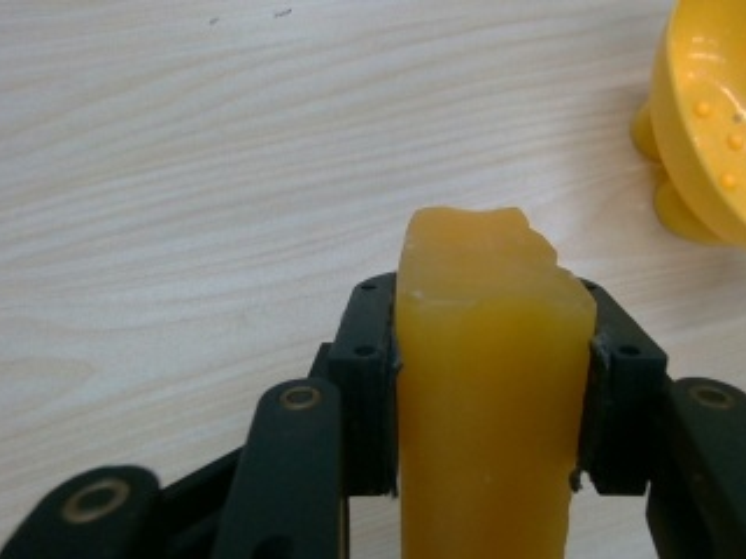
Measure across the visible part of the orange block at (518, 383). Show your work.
Actual span ≈ 3.0 cm
Edge pixels: (397, 383), (586, 383)
Apparent span = 586 - 397 = 189 px
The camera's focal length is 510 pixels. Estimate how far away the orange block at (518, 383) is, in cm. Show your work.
Distance from the camera = focal length * actual span / apparent span = 510 * 3.0 / 189 = 8.1 cm
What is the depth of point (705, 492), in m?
0.06
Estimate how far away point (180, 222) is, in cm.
20.8
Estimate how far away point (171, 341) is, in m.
0.20
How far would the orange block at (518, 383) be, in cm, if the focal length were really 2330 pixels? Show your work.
Distance from the camera = focal length * actual span / apparent span = 2330 * 3.0 / 189 = 37.0 cm
